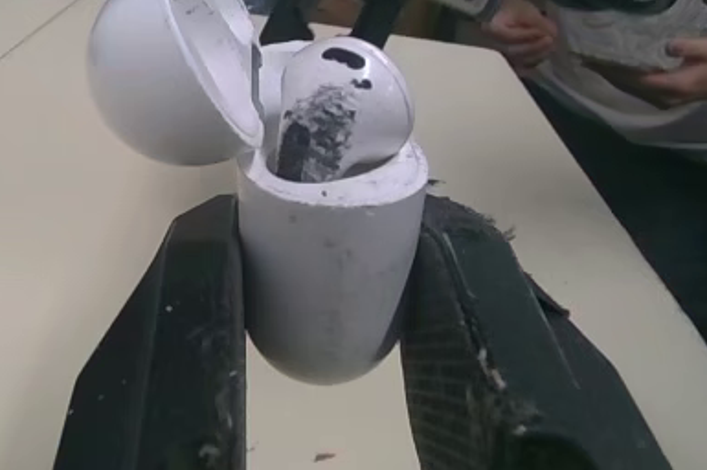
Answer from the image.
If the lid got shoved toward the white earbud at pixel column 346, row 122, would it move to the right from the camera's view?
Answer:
Yes
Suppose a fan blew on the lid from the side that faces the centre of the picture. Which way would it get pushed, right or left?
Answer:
Left
